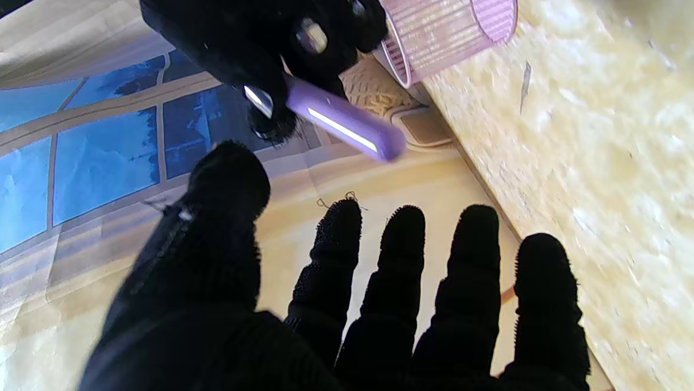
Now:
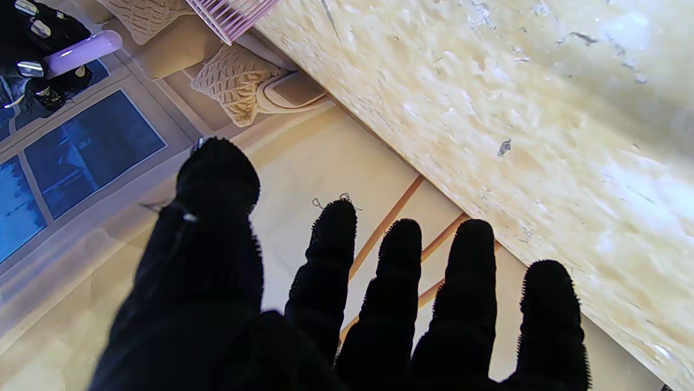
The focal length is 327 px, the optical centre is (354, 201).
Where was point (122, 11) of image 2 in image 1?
hidden
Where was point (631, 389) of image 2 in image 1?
out of view
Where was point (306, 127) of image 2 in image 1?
[424, 171]
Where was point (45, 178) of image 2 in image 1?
[172, 137]
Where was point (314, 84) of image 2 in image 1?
[444, 127]
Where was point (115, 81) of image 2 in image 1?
hidden
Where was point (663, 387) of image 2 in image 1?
out of view
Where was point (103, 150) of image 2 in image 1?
[226, 127]
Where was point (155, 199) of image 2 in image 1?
hidden
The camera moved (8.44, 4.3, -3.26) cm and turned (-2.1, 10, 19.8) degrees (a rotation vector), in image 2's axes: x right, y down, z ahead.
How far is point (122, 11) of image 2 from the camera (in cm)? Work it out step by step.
Match in image 1: hidden, so can't triangulate
Estimated depth: about 75.6 cm
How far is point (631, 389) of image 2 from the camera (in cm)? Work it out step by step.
Match in image 1: out of view, so can't triangulate
Estimated depth: about 38.5 cm
